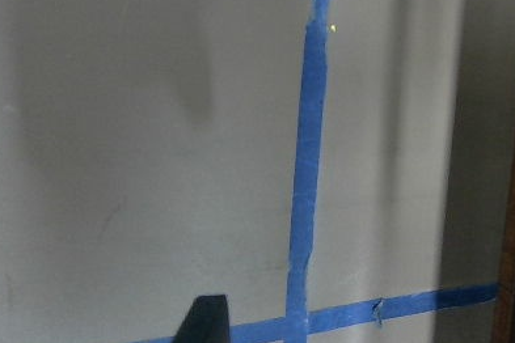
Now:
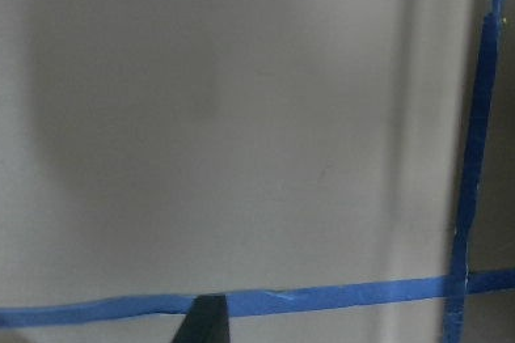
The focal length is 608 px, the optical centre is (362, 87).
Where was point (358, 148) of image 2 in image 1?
[154, 186]
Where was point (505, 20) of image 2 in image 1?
[333, 27]
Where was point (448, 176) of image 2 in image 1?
[274, 207]
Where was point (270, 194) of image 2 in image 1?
[41, 247]
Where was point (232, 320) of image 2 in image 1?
out of view
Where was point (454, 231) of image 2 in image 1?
[286, 267]
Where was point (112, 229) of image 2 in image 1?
out of view
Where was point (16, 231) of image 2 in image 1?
out of view
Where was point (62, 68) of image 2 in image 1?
out of view
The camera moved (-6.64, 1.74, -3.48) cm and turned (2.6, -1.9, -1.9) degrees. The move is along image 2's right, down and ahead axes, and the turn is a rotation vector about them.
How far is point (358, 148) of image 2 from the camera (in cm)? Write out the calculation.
In image 1: (154, 186)
Lens distortion: small
Corrected for the turn = (154, 186) rotated by (-2.6, 1.9, 1.9) degrees = (171, 207)
Shift in x = 171 - 358 = -187 px
Pixels from centre = 171 - 362 = -191 px
Depth = (focal length * move right - pixels from centre * move ahead) / shift = (608 * (-6.64) - (-191) * (-3.48)) / (-187) = (-4037.12 - 664.68) / (-187) = -4701.8 / (-187) = 25.1 cm
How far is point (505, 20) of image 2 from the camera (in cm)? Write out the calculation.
In image 1: (333, 27)
Lens distortion: small
Corrected for the turn = (333, 27) rotated by (-2.6, 1.9, 1.9) degrees = (355, 54)
Shift in x = 355 - 505 = -150 px
Pixels from centre = 355 - 362 = -7 px
Depth = (focal length * move right - pixels from centre * move ahead) / shift = (608 * (-6.64) - (-7) * (-3.48)) / (-150) = (-4037.12 - 24.36) / (-150) = -4061.48 / (-150) = 27.1 cm
